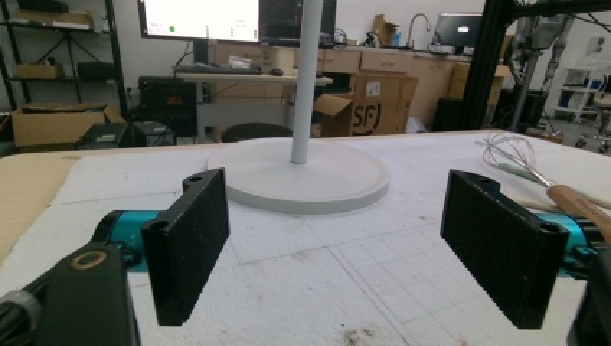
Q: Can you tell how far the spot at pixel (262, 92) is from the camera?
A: Seen from the camera, the spot at pixel (262, 92) lies at a depth of 7.4 ft.
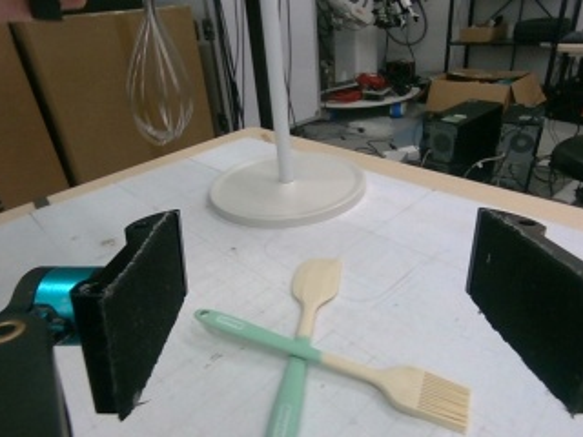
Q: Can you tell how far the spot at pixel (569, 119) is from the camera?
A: Seen from the camera, the spot at pixel (569, 119) lies at a depth of 8.2 ft.
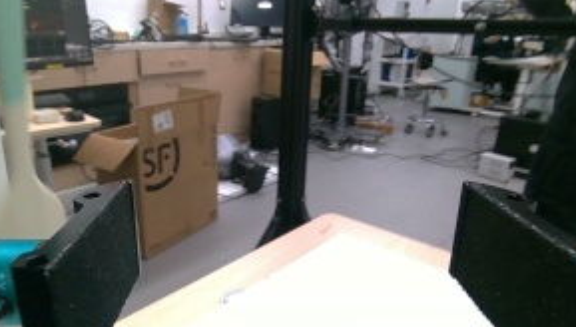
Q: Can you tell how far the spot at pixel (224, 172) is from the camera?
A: Seen from the camera, the spot at pixel (224, 172) lies at a depth of 8.9 ft.
